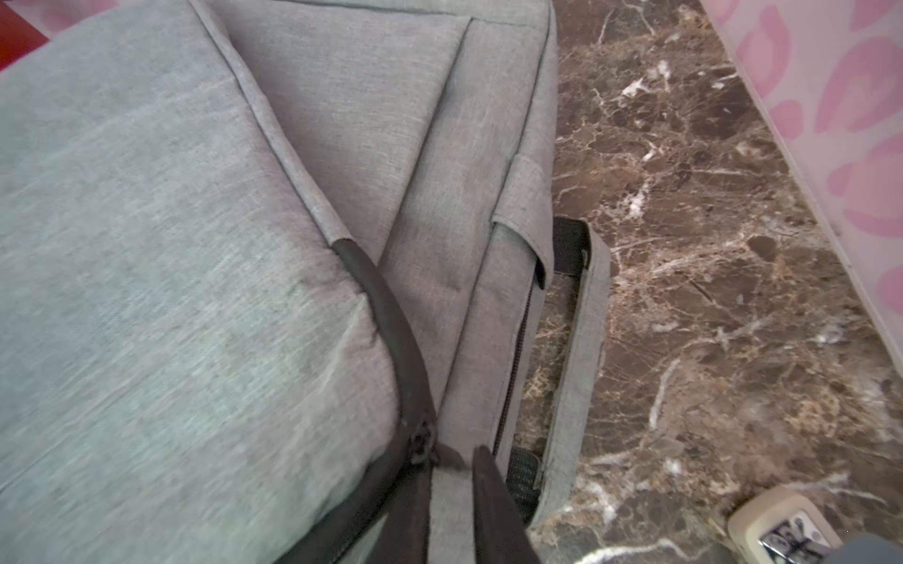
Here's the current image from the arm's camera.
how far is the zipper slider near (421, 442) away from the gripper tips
0.7 in.
